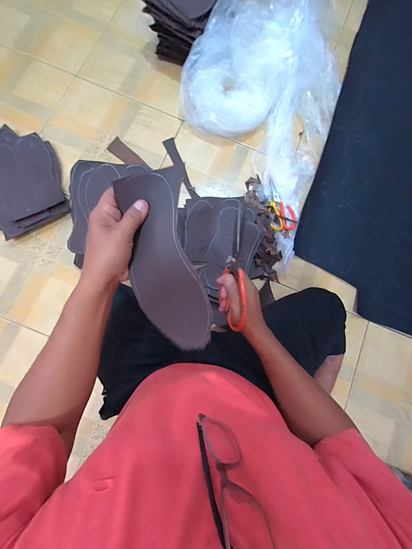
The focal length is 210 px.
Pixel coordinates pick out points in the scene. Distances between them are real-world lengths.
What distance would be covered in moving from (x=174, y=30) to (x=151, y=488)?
1.074 meters

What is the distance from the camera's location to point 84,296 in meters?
0.271

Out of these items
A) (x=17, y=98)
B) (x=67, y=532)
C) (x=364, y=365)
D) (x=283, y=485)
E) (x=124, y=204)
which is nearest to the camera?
(x=67, y=532)

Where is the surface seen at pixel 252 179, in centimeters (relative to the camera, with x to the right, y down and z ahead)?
(15.6, -31.7, 70.7)

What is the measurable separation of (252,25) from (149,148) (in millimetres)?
501

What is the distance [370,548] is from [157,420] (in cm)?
21.2

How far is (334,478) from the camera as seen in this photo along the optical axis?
0.216 metres

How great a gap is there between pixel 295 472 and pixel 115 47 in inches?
47.93

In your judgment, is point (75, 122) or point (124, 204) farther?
point (75, 122)

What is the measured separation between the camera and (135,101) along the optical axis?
0.717m

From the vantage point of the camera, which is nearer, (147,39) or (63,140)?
(63,140)

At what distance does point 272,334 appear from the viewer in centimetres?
39.0

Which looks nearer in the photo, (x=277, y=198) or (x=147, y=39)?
(x=277, y=198)

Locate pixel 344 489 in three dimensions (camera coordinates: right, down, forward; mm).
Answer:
(134, 207, 205)

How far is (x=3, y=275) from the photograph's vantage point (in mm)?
614

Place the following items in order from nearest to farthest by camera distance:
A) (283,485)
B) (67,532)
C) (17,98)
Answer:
(67,532) → (283,485) → (17,98)

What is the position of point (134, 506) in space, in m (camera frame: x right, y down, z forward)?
(-0.057, 0.183, 0.168)

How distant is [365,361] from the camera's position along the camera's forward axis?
64.4 cm

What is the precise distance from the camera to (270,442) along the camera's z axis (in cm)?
25.1

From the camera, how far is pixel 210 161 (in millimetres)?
720

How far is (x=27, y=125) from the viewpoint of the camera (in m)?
0.674

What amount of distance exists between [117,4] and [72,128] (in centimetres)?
53.1

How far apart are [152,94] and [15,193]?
1.821 feet
